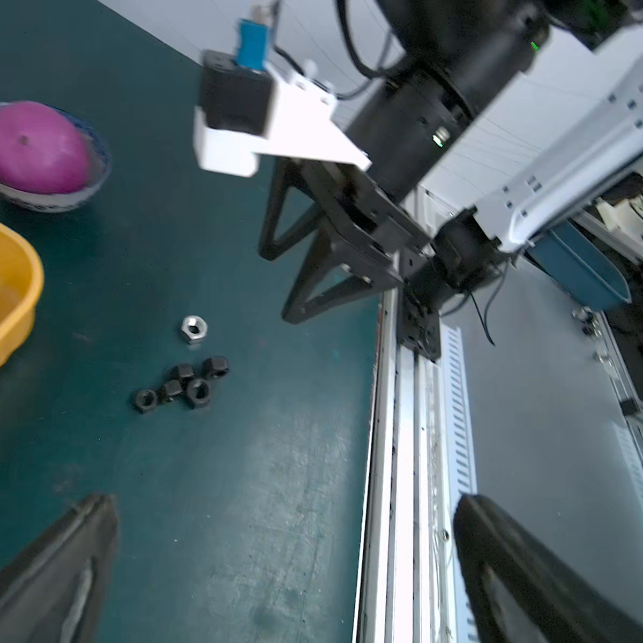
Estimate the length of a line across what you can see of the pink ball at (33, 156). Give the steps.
Physical size ~ 7.7 cm
Endpoints: (33, 102), (33, 192)
Apparent size = 192 - 102 = 90 px
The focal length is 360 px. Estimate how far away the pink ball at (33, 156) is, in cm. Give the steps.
Depth = focal length * physical size / apparent size = 360 * 7.7 / 90 = 30.8 cm
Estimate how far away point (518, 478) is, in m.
0.457
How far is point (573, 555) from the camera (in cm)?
43.1
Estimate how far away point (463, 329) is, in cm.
56.5
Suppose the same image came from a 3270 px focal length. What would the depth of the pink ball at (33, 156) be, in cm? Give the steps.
Depth = focal length * physical size / apparent size = 3270 * 7.7 / 90 = 279.8 cm
